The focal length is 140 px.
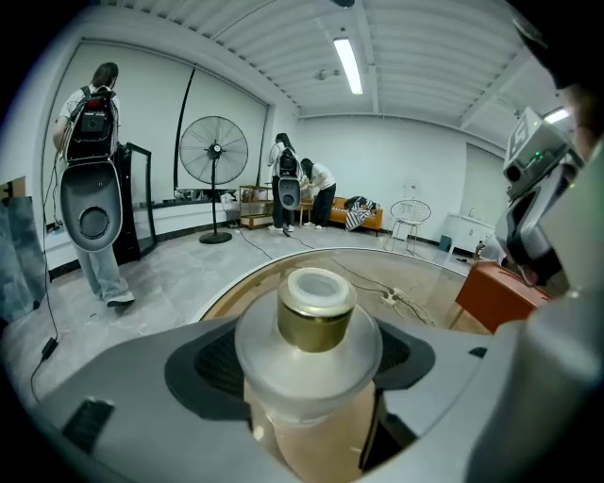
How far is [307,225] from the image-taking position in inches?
112.46

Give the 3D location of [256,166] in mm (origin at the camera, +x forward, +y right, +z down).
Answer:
(2759, -1089, -1672)

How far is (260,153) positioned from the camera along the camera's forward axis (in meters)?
2.723

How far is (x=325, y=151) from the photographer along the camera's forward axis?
315.6cm

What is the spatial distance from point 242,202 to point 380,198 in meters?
2.879

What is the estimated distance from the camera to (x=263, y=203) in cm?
254.2

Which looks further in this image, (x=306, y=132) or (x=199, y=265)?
(x=306, y=132)

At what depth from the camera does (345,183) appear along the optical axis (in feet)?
10.443

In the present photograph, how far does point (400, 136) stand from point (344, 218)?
2.337 metres

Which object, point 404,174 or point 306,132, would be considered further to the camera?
point 306,132

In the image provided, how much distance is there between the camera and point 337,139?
2.961 metres

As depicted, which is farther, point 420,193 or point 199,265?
point 420,193

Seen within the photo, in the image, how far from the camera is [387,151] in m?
2.610

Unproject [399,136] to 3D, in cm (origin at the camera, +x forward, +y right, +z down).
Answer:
(239.7, 206.8, -240.6)

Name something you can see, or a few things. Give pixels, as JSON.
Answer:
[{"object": "small bottle", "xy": [315, 330]}]

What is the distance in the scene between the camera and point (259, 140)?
2.576 m

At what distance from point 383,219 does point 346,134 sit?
7.267 ft

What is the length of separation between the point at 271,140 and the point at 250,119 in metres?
0.608
